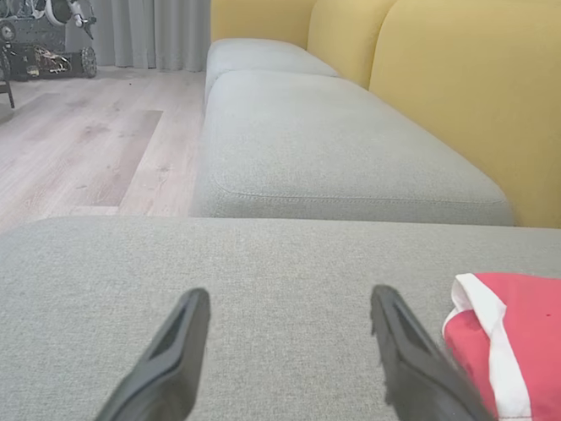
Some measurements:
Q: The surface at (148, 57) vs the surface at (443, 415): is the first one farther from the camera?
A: yes
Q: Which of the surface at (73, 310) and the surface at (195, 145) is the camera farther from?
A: the surface at (195, 145)
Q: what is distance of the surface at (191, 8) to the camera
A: 352 cm
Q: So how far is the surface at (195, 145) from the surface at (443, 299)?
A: 169 cm
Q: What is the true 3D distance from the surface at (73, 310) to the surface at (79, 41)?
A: 332 cm
